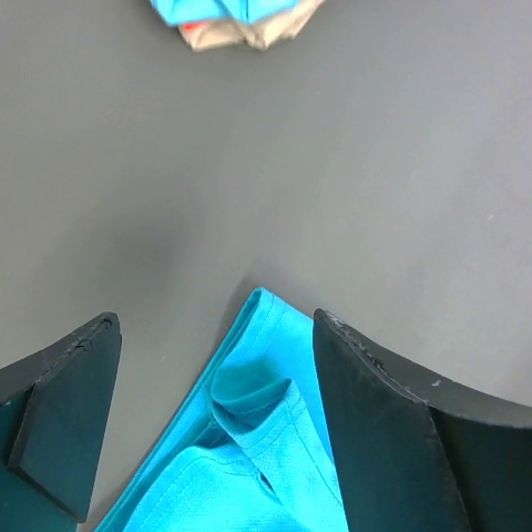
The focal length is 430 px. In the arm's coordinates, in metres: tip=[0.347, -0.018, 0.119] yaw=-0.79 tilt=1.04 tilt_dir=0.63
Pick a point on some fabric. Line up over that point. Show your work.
Fabric: at (212, 33)
Spot straight below the gripper: (172, 326)
Error right in the picture ≈ 0.019 m
Error up in the picture ≈ 0.175 m
Picture right, in the arm's axes = (cos(yaw), sin(yaw)) = (cos(-0.79), sin(-0.79)) = (0.704, -0.710)
Picture up, in the arm's axes = (-sin(yaw), cos(yaw)) = (0.710, 0.704)
Move = error right × picture right + error up × picture up = 0.019 × (0.704, -0.710) + 0.175 × (0.710, 0.704) = (0.138, 0.110) m
Goal = tip + move = (0.347, -0.018) + (0.138, 0.110) = (0.485, 0.092) m
Distance to move = √(0.138² + 0.110²) = 0.176 m
Already lined up (within 0.02 m)? 0.176 ≥ 0.02, so no
